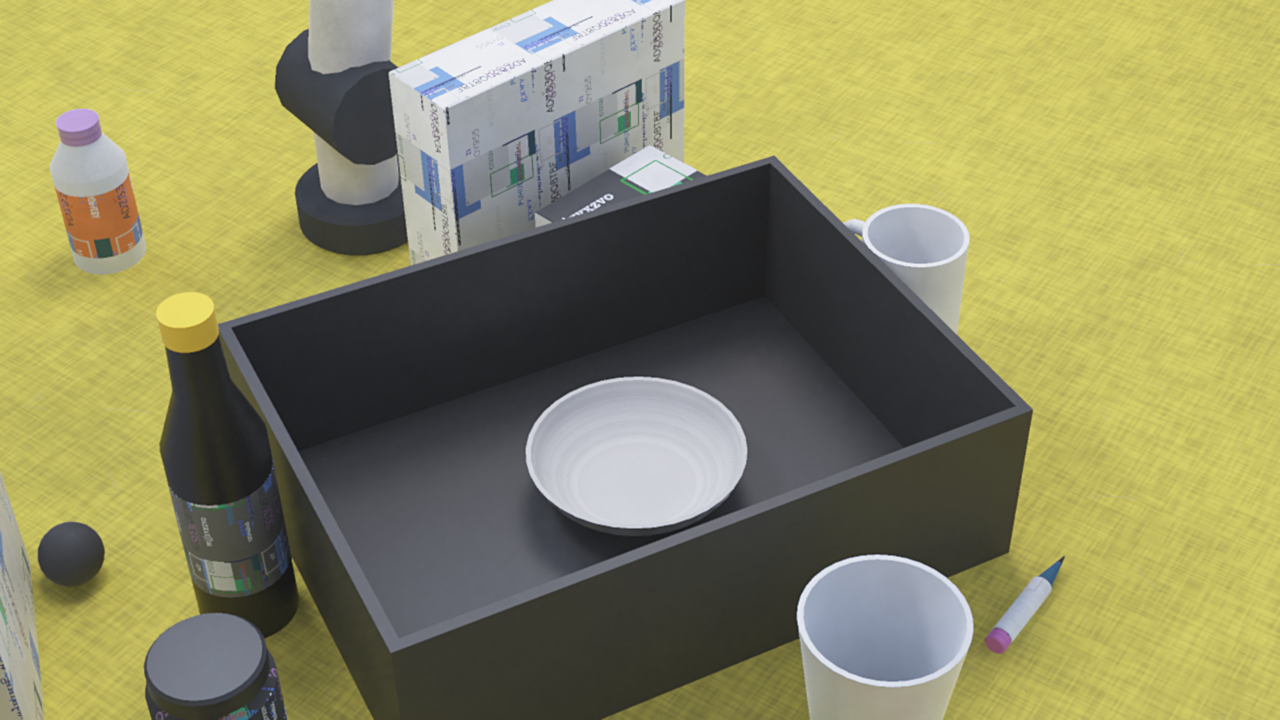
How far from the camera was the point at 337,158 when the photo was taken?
135.9 centimetres

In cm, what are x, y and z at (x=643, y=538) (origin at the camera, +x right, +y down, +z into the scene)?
(0.2, 11.3, 115.8)

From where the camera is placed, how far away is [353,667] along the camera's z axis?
1062mm

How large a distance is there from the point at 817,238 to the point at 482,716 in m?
0.419

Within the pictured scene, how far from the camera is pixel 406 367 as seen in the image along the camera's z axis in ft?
4.016

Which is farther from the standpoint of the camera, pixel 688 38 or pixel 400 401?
pixel 688 38

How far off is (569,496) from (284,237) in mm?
375

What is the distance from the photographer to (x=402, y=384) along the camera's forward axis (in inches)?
48.47

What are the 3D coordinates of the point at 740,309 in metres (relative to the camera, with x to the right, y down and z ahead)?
(0.073, -0.037, 1.333)

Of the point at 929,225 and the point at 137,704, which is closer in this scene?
the point at 137,704

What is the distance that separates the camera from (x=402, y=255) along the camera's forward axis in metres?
1.393

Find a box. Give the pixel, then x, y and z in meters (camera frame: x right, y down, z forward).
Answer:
(533, 115), at (-0.075, -0.172, 1.291)

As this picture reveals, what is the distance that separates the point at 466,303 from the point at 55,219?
16.20 inches

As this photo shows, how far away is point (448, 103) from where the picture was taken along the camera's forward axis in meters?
1.234

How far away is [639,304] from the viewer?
4.233 feet

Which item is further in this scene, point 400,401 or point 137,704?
point 400,401

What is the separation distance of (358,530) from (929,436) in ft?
1.214

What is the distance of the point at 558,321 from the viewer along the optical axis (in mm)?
1264
